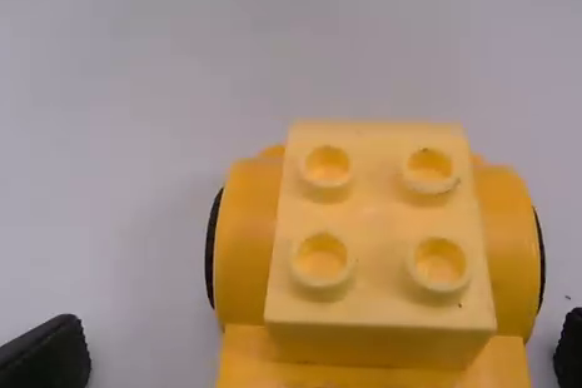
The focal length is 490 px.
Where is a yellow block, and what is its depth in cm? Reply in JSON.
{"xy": [381, 283], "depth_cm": 7.3}
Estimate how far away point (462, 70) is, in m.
0.157
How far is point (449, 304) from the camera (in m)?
0.071
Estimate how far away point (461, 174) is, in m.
0.083
